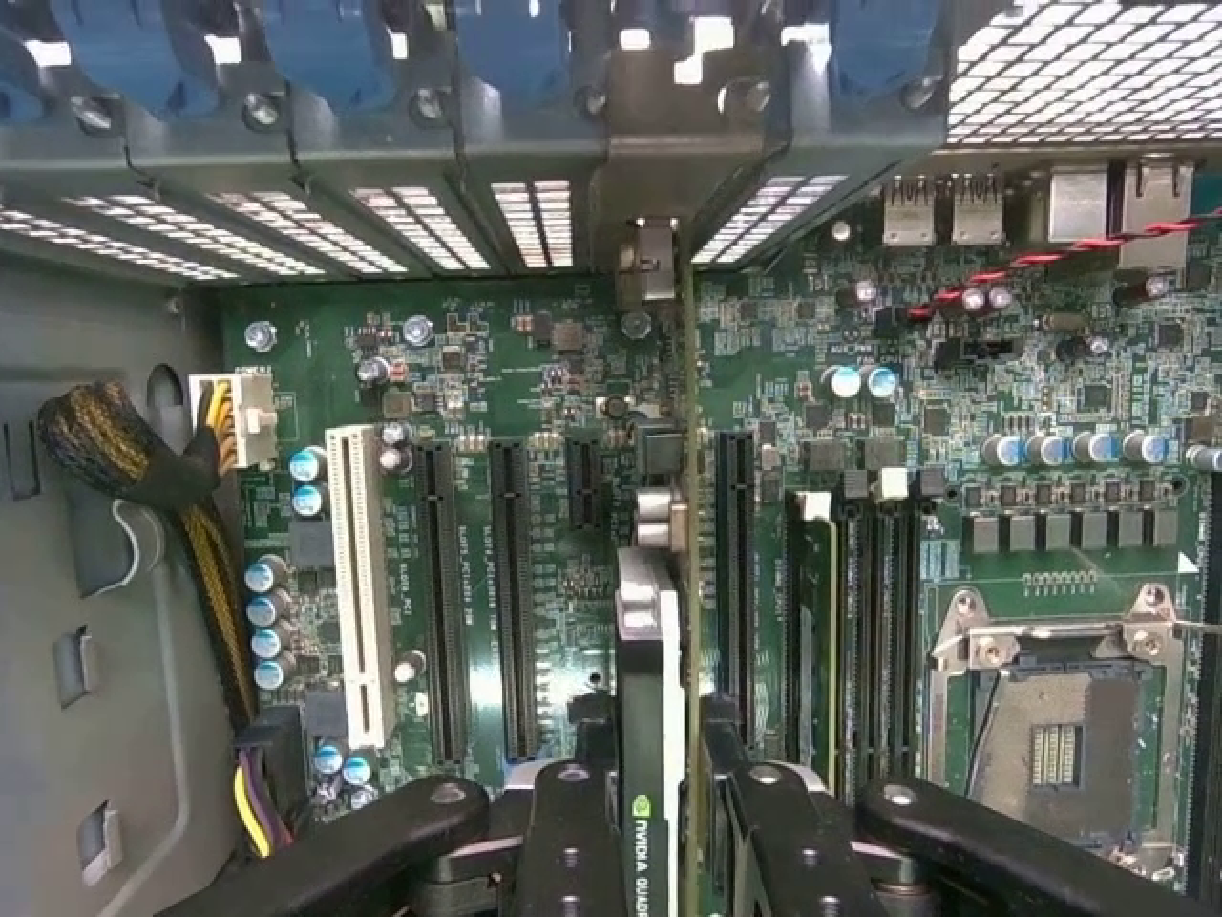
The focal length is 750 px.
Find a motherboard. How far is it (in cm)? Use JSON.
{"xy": [951, 507], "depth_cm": 21.2}
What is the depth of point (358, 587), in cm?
19.7
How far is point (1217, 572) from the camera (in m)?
0.215
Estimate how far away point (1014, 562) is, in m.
0.214
